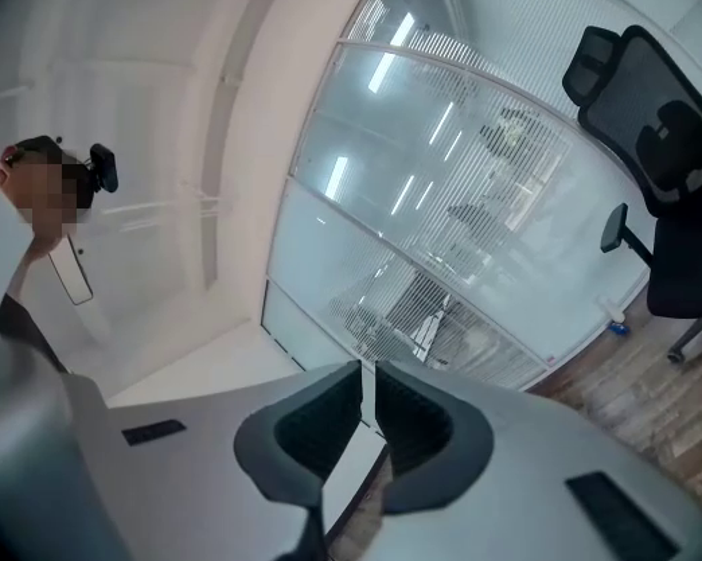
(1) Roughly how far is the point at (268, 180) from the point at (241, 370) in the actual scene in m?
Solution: roughly 2.026 m
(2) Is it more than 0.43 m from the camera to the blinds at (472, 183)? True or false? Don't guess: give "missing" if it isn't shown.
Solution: true
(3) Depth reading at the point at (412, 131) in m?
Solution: roughly 0.844 m
